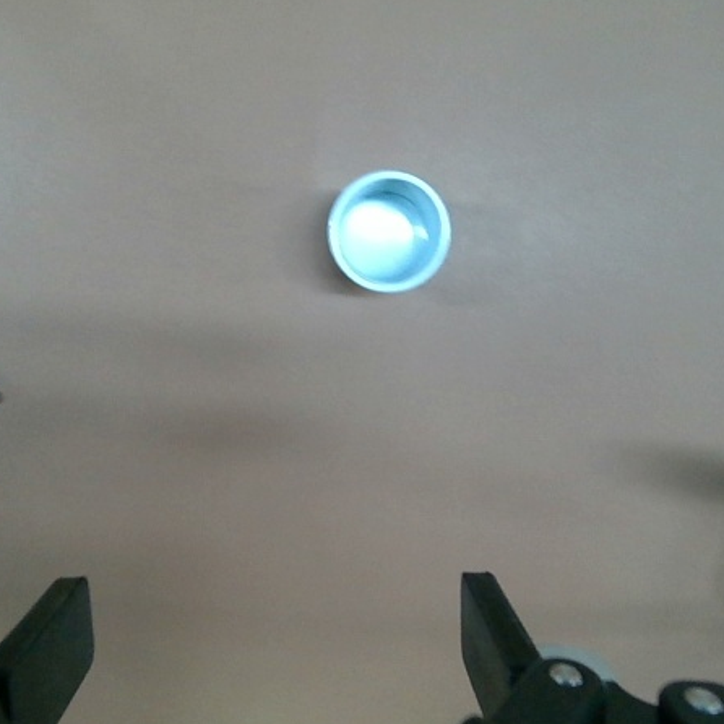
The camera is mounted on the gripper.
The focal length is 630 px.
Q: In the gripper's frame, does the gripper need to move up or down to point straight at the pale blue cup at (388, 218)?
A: Up
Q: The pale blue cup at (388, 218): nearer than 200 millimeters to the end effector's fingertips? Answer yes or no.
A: No
